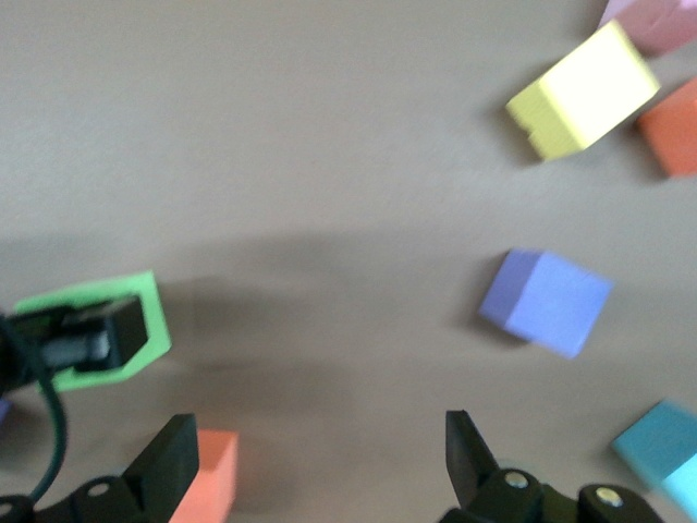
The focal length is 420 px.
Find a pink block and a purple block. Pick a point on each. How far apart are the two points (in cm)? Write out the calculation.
Pink block: at (659, 26), depth: about 31.5 cm
Purple block: at (546, 300), depth: about 29.8 cm
Gap across the image: about 22.5 cm
Depth gap = 31.5 - 29.8 = 1.7 cm
Straight-line distance = sqrt(gap across the image^2 + depth gap^2) = sqrt(22.5^2 + 1.7^2) = 22.6 cm
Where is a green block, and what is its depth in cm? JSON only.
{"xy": [142, 286], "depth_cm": 35.1}
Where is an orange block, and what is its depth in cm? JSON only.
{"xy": [207, 503], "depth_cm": 30.2}
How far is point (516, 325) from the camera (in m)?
0.299
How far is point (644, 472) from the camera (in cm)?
33.2
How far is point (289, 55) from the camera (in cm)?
33.9
